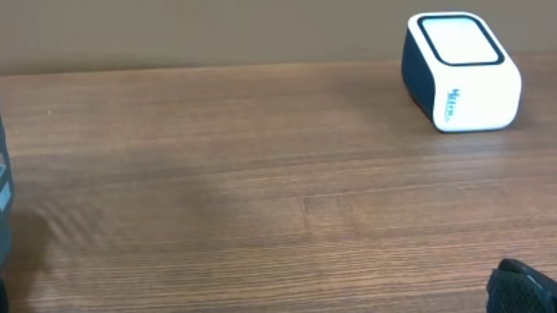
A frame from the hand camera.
Query: distance camera the small white box near (461, 77)
Result: Somewhere near 45.0 cm.
Query: How wide is the small white box near (461, 77) from the gripper's point of view?
Result: 11.4 cm
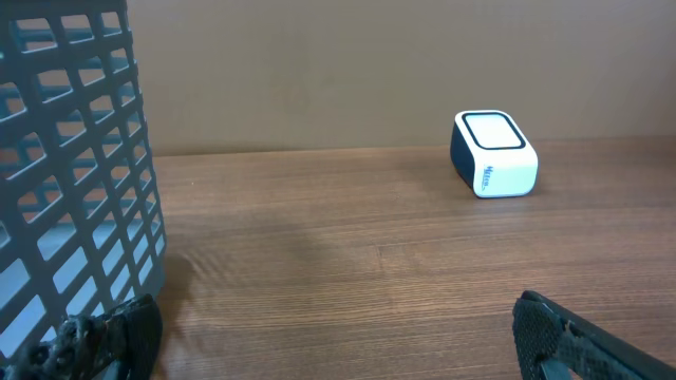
Query: distance camera the small white box near (493, 157)
Result: Somewhere near 45.0 cm.
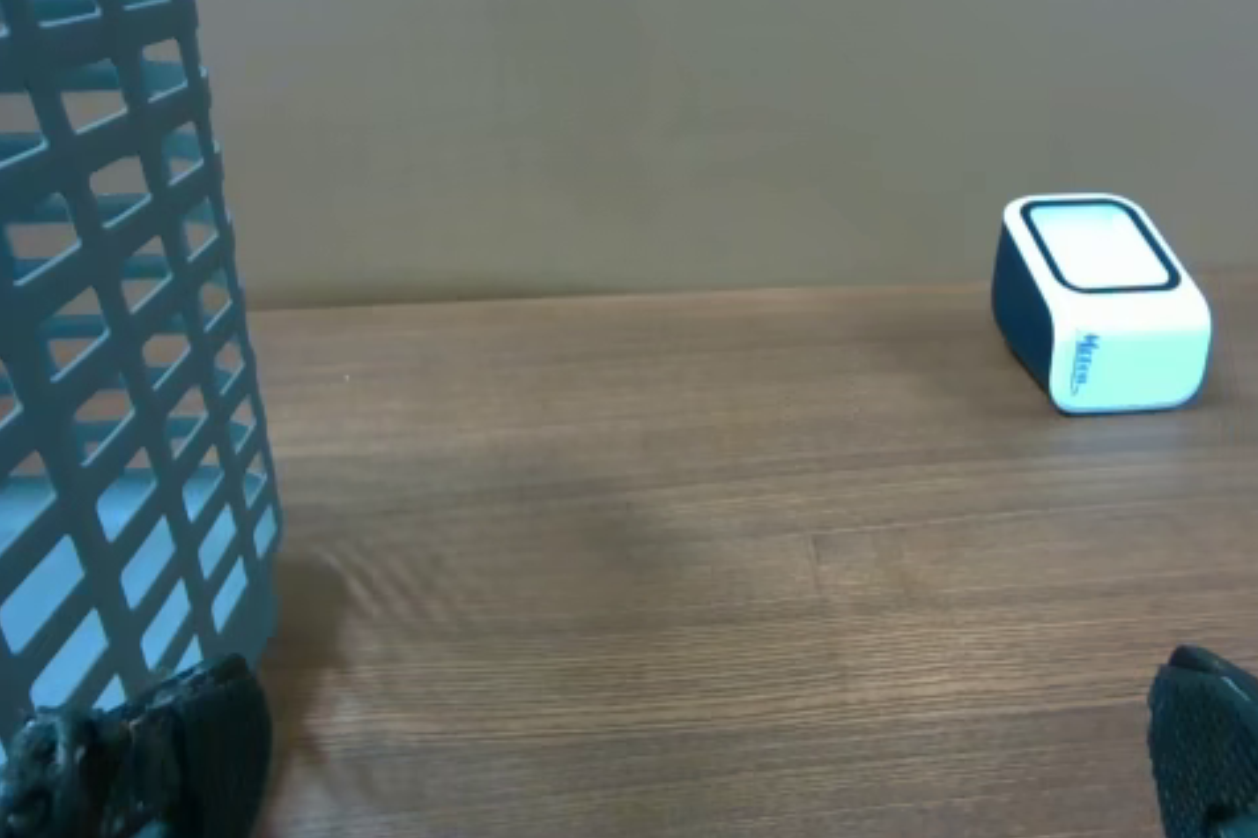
Query: distance camera the small white box near (1100, 313)
Result: Somewhere near 45.0 cm.
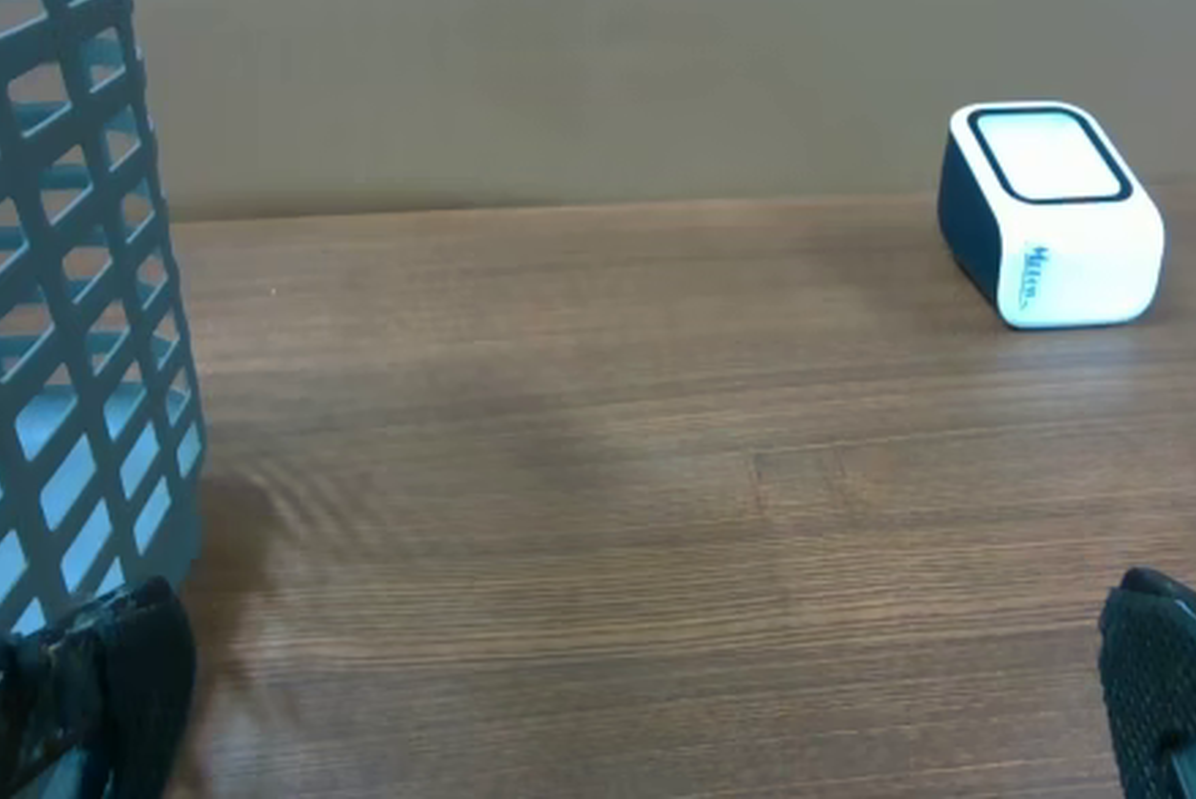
Query: distance camera the small white box near (1050, 224)
Result: Somewhere near 45.0 cm.
